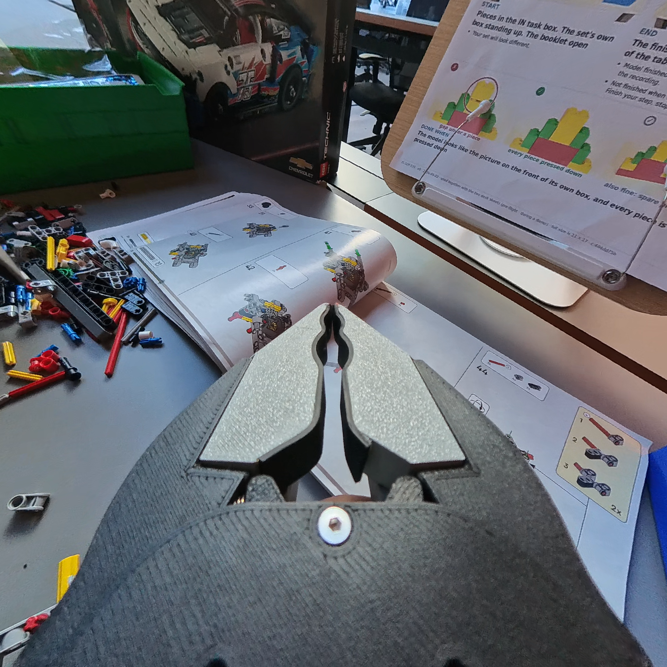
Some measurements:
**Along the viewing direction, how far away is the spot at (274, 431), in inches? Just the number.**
2.8

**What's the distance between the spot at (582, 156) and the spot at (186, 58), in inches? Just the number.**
21.4

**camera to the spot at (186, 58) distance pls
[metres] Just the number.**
0.425

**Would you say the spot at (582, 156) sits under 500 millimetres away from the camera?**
yes

